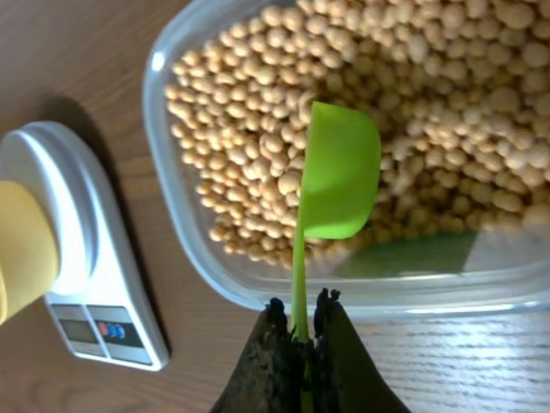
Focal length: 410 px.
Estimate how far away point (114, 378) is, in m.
0.403
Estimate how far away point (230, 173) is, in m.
0.170
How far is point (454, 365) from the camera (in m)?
0.196
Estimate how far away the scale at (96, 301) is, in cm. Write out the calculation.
Actual size ≈ 21.6 cm
Edge pixels: (31, 124), (125, 365)
Apparent size = √((125 - 31)² + (365 - 124)²) = 259 px
Distance from the camera = focal length × actual size / apparent size = 410 × 21.6 / 259 = 34.2 cm
